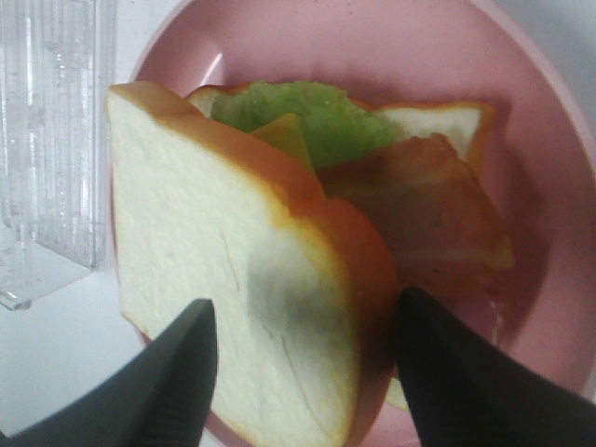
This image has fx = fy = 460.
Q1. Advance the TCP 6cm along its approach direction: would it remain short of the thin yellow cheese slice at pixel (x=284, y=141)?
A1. No

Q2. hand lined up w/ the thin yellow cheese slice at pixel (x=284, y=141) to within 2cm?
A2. No

